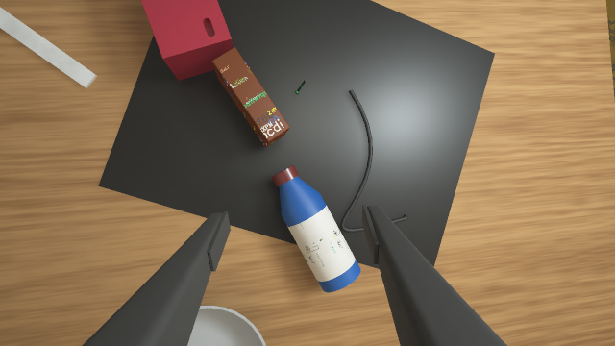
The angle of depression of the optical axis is 81 degrees.
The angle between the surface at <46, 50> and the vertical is 90 degrees.
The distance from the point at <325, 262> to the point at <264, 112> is 18 centimetres.
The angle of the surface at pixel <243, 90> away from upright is 90 degrees.
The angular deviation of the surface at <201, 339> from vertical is 90 degrees.
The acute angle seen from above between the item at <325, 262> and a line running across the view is 61 degrees.
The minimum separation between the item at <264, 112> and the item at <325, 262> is 3 centimetres.
